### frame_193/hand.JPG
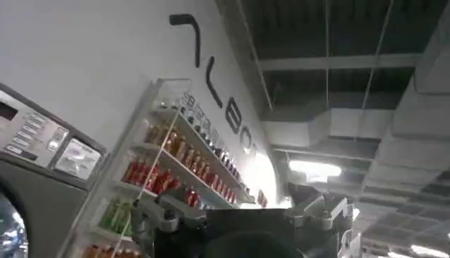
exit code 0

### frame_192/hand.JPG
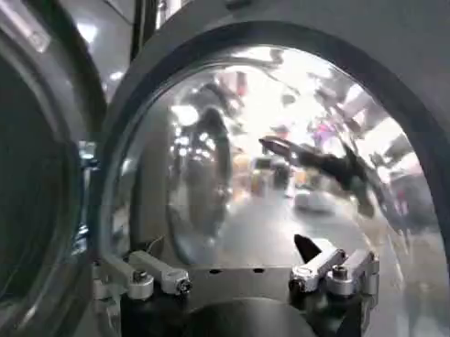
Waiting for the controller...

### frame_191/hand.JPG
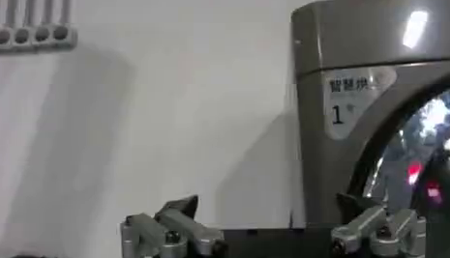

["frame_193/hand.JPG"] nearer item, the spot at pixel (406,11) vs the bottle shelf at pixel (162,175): The bottle shelf at pixel (162,175)
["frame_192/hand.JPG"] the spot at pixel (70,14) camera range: 0.39 m
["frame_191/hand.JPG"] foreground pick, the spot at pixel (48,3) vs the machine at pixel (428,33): The machine at pixel (428,33)
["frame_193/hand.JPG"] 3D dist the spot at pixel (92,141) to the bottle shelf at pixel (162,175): 1.30 m
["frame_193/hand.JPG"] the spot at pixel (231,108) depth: 3.64 m
